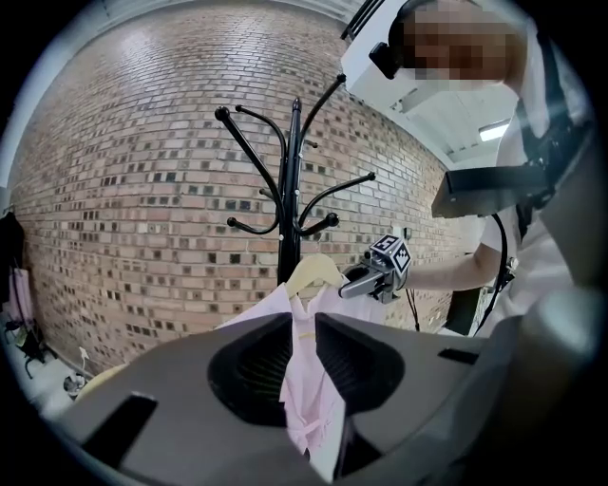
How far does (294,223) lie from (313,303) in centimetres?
15.7

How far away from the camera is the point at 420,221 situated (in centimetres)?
108.5

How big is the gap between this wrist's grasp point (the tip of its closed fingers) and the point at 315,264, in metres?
0.13

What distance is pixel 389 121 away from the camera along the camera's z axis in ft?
3.14

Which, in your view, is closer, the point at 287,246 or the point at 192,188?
the point at 287,246

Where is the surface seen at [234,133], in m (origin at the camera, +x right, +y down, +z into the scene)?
(-0.103, -0.166, 0.173)

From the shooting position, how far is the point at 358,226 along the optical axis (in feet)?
2.73

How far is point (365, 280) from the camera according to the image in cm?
26.7

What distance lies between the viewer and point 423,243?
111.2cm

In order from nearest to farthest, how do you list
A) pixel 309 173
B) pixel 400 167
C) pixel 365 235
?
pixel 309 173 < pixel 365 235 < pixel 400 167

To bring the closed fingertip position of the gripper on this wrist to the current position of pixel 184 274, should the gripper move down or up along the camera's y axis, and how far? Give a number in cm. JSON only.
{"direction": "down", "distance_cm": 9.0}

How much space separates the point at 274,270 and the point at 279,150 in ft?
2.00

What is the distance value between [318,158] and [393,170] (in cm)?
67.3

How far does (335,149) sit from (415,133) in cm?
126.2

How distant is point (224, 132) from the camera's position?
0.56m

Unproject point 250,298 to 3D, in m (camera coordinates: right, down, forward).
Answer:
(-0.249, 0.266, 0.638)

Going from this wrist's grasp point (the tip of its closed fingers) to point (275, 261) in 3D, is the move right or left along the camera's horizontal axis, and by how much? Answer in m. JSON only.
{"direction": "left", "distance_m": 0.139}

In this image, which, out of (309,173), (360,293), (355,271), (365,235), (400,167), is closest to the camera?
(360,293)

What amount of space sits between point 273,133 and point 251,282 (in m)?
0.77

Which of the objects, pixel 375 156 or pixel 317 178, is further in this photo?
pixel 375 156

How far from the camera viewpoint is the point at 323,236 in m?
0.76

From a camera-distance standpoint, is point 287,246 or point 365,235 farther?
point 365,235

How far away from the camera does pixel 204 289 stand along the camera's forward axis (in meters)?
0.57

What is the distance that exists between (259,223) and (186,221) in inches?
13.25

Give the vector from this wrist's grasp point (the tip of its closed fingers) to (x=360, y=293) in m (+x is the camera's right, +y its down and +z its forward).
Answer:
(0.107, 0.047, 0.152)

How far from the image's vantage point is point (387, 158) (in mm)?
920

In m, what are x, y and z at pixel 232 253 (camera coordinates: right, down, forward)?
(-0.316, 0.049, 0.607)
